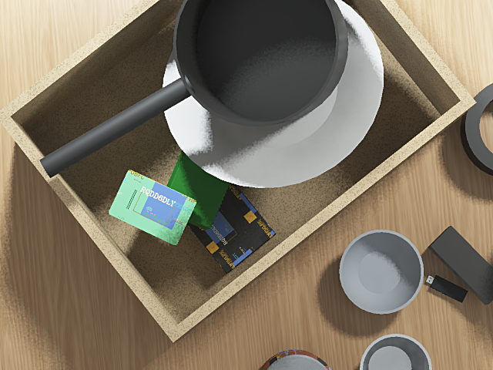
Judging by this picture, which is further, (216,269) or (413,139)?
(216,269)

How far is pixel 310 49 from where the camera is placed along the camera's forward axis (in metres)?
1.879

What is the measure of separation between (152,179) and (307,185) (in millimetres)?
175

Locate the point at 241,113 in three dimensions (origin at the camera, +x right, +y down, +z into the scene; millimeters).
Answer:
(-5, -76, 1895)

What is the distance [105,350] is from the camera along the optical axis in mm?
2002

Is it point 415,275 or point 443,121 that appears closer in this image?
point 443,121

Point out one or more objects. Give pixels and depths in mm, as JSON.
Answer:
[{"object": "card", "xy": [152, 207], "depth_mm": 1941}, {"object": "pot", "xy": [237, 68], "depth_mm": 1894}]

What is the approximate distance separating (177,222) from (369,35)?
0.289m

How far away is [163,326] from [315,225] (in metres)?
0.188

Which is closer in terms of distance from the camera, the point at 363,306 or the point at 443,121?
the point at 443,121

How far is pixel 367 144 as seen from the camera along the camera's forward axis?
2.015 meters

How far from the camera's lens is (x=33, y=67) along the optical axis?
2.025m

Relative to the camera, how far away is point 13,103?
1.851 metres

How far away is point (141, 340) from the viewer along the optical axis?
6.569 feet

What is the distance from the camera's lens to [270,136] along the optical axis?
1889mm

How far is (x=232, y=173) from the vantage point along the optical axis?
1.868 metres

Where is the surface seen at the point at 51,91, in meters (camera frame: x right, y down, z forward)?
(-0.206, -0.099, 1.886)

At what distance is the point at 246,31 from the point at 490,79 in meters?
0.309
